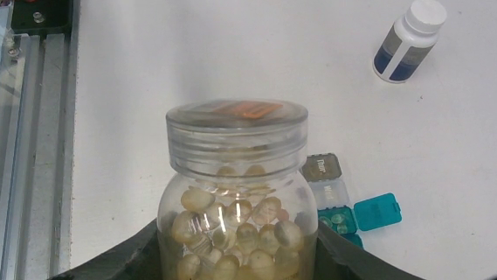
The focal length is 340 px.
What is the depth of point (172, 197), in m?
0.093
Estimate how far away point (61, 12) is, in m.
0.433
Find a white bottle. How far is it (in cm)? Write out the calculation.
Pixel: (412, 37)
Opposite edges: (392, 27), (426, 52)
Size in pixels = √((426 - 392)² + (52 - 27)²) = 42 px
Physical size ≈ 4.7 cm
Distance = focal length · physical size / size in pixels = 340 · 4.7 / 42 = 38.0 cm
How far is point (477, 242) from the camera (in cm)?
34.4
